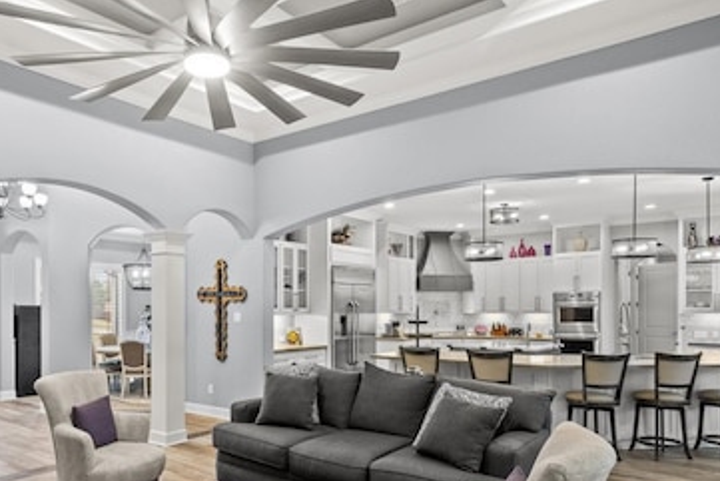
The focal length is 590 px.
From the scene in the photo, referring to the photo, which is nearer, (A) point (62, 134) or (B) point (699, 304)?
(A) point (62, 134)

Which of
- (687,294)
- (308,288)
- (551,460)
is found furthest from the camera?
(687,294)

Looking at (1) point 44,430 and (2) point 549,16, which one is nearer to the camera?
(2) point 549,16

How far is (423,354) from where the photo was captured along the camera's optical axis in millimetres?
5919

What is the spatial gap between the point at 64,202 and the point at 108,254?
3265 mm

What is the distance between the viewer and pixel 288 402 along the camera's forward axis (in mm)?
4279

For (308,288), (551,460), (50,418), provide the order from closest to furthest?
(551,460)
(50,418)
(308,288)

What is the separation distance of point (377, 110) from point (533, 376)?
9.96ft

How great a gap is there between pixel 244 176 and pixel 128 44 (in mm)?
2315

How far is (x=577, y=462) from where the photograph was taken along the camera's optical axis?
194 centimetres

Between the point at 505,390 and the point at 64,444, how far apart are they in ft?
9.28

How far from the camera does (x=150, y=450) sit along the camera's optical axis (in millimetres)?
3756

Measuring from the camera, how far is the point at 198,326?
7.48m

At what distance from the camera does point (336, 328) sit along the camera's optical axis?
336 inches

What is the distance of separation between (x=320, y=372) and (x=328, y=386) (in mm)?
147

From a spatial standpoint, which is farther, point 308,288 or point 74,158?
point 308,288

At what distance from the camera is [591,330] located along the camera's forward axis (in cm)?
1054

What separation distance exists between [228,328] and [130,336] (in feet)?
18.2

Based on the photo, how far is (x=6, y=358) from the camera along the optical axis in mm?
8409

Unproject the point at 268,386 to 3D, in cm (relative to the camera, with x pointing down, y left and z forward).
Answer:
(114, 72, 443)

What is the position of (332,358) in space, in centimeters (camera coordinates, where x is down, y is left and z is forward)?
(172, 43, 837)

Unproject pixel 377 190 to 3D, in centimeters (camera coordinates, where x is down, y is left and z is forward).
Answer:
(-45, -14, 589)

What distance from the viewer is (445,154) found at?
553 centimetres
